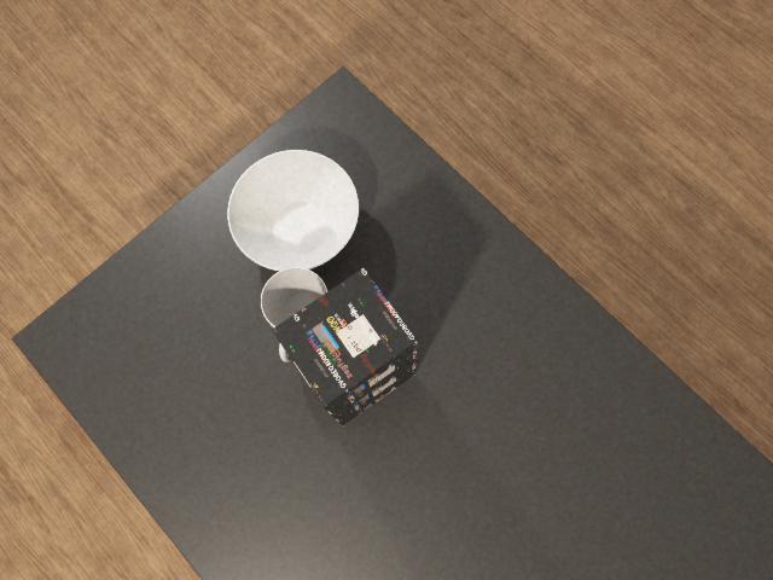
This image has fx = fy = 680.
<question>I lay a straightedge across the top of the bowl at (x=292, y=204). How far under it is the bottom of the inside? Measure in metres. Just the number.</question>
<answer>0.075</answer>
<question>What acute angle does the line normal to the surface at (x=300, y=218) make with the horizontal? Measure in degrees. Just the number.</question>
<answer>90</answer>
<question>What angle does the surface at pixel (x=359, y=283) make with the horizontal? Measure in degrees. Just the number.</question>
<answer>0</answer>
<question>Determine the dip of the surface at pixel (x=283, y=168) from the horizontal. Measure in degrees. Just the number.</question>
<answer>58</answer>
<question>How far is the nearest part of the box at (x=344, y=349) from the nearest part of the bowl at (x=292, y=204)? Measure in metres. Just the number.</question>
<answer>0.090</answer>
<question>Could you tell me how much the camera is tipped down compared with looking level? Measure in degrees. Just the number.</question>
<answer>74</answer>
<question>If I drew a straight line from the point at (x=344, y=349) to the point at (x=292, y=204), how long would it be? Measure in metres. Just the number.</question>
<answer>0.393</answer>
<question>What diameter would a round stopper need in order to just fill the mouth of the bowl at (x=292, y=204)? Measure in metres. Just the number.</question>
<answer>0.192</answer>
